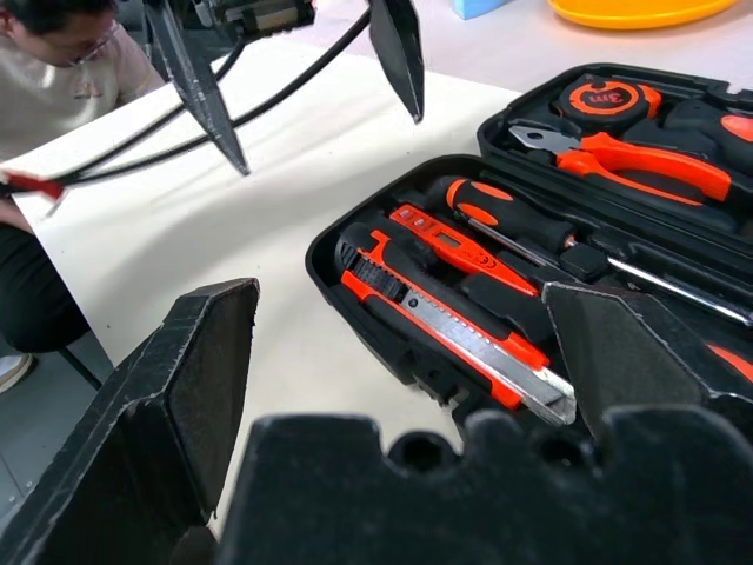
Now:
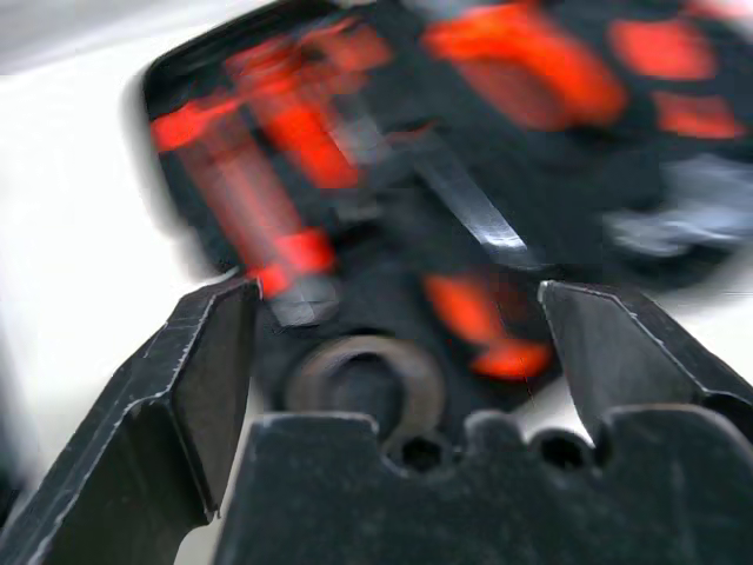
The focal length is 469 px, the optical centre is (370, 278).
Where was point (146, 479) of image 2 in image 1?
on the gripper
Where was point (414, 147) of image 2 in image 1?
[596, 247]
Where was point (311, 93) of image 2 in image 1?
[474, 228]
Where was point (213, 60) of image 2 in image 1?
[371, 224]
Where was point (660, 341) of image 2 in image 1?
on the gripper
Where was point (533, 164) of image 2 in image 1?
[716, 234]
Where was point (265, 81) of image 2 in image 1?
[426, 229]
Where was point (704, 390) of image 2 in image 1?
on the gripper
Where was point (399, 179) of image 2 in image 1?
[596, 275]
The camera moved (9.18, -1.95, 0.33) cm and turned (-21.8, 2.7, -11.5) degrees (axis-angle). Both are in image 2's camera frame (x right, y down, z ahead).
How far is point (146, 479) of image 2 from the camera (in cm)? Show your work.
In image 1: it moves with the camera, so can't triangulate
Depth by eye ≈ 5.7 cm
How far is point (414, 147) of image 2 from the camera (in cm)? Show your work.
In image 1: (596, 247)
Lens distortion: small
Without the rotation = (596, 247) rotated by (21.8, -2.7, 11.5) degrees = (607, 107)
Disparity in x = 607 − 414 = 193 px
Pixels from centre = 607 − 370 = 237 px
Depth = (focal length × move right − pixels from centre × move ahead) / disparity = (469 × 9.18 − 237 × 0.33) / 193 = (4305.42 − 78.21) / 193 = 4227.21 / 193 = 21.9 cm
